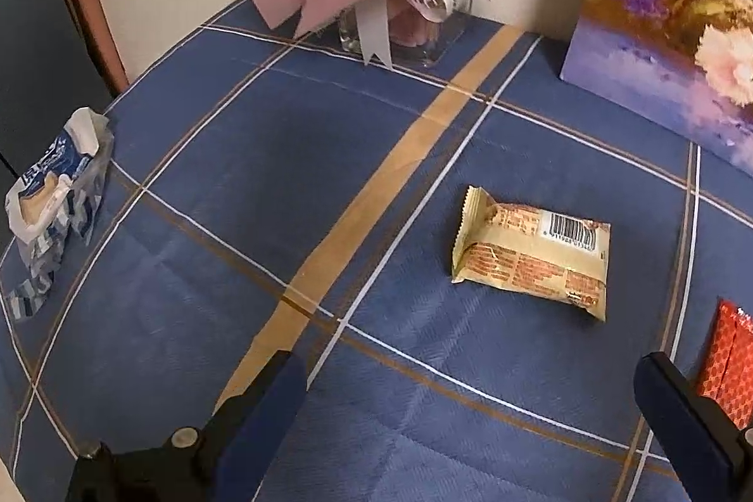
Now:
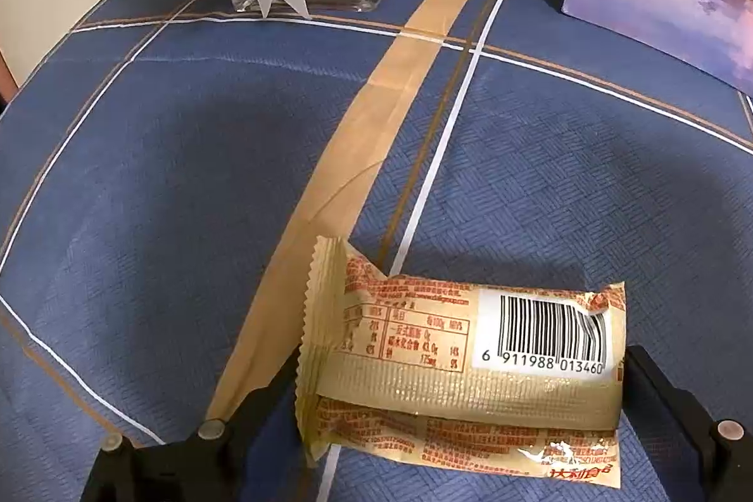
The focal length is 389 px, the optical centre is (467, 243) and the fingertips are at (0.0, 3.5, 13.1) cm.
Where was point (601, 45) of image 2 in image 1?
[580, 105]
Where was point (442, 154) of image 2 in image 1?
[453, 163]
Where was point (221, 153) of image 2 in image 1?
[331, 142]
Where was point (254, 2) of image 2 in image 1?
[356, 46]
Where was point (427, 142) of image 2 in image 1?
[446, 155]
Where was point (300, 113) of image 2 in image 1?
[379, 127]
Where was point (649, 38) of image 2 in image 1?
[619, 100]
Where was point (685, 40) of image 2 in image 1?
[645, 102]
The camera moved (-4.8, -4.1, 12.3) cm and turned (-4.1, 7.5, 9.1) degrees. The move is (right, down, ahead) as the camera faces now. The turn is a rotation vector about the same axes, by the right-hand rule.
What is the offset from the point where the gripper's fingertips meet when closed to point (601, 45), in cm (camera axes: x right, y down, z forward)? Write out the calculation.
Same point in image 1: (580, 105)
Lens distortion: too large to triangulate
Estimated depth ≈ 21.4 cm
Right of the camera ≈ 8.5 cm
Down from the camera ≈ -12.6 cm
Offset = (right, down, depth) - fingertips = (8.5, -12.6, 21.4) - (0.0, 3.5, 13.1) = (8.5, -16.1, 8.3) cm
Is that point where the fingertips would close? no
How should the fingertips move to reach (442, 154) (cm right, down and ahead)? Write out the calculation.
Same point in image 1: (453, 163)
Lens distortion: small
With the camera's turn undone = (453, 163) rotated by (4.1, -7.5, -9.1) degrees = (386, 140)
Disparity in x = 386 - 442 = -56 px
Pixels from centre = 386 - 467 = -81 px
Depth = (focal length × move right - pixels from centre × move ahead) / disparity = (389 × (-4.8) - (-81) × 12.3) / (-56) = (-1867.2 - (-996.3)) / (-56) = -870.9 / (-56) = 15.6 cm
Right of the camera = (x - centre x) × depth / focal length = (442 - 467) × 15.6 / 389 = -1.0 cm
Down from the camera = (y - centre y) × depth / focal length = (154 - 243) × 15.6 / 389 = -3.6 cm
Offset = (right, down, depth) - fingertips = (-1.0, -3.6, 15.6) - (0.0, 3.5, 13.1) = (-1.0, -7.1, 2.5) cm
Is that point where the fingertips would close? no
